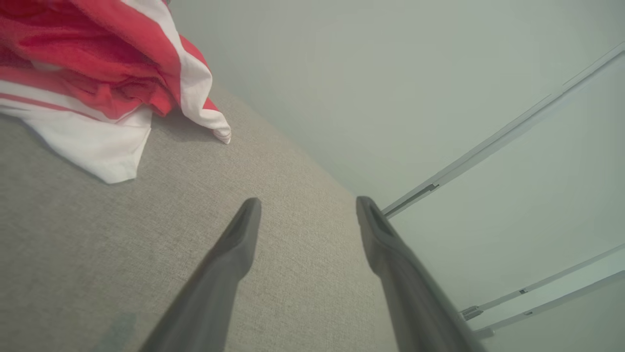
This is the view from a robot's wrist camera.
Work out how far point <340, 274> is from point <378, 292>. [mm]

~82 millimetres

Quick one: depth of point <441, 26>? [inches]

~24.5 inches

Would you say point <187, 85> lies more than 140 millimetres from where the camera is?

yes

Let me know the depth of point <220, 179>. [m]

~0.256 metres

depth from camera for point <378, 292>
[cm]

~34.5 centimetres

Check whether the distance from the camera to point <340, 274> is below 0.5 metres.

yes

